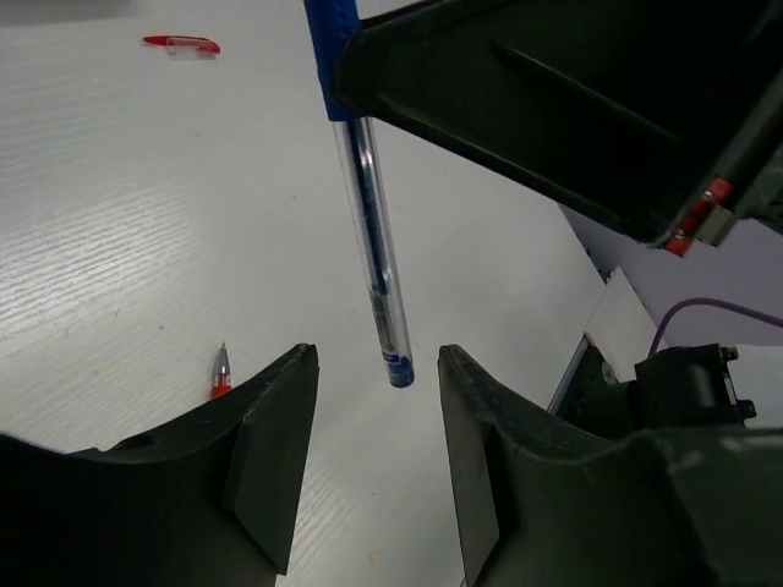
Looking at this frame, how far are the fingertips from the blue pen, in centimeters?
roughly 1.1 cm
